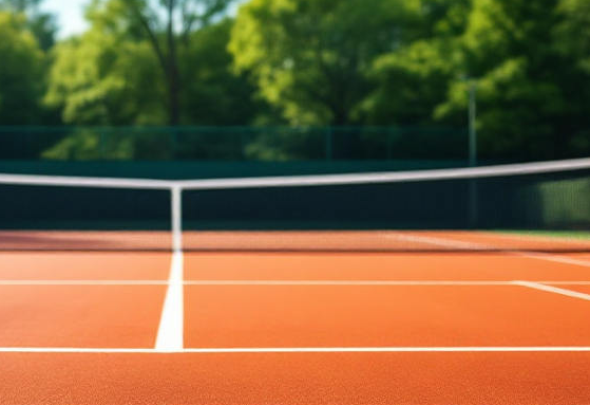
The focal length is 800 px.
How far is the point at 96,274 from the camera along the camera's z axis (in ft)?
38.8

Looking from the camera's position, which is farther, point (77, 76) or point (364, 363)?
point (77, 76)

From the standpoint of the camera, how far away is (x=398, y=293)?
32.3 feet

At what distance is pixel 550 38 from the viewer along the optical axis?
43.0 m

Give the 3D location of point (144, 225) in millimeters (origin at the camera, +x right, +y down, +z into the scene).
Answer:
(-6289, 979, 33159)

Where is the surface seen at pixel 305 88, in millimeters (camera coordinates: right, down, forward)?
(551, -6459, 45638)

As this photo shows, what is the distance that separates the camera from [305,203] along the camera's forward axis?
33905 millimetres

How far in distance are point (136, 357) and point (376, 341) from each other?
1.91 meters

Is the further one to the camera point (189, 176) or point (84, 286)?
point (189, 176)

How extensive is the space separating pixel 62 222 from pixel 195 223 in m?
5.52

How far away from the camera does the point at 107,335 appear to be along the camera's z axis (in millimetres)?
6324

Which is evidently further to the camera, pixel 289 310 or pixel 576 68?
pixel 576 68

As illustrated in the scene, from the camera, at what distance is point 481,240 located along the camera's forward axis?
82.1ft

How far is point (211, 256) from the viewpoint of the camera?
16766mm

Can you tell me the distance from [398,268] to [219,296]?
5504mm

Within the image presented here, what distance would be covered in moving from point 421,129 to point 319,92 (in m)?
10.1

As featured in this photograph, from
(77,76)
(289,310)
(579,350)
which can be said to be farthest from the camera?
(77,76)

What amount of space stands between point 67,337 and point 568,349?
12.0ft

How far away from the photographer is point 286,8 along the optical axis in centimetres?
4552

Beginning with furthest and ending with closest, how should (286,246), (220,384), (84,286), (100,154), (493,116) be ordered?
1. (493,116)
2. (100,154)
3. (286,246)
4. (84,286)
5. (220,384)

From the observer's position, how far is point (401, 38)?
47893 millimetres

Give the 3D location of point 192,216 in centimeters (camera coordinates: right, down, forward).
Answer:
(-437, 58, 3414)

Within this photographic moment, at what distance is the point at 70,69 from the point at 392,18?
68.7ft
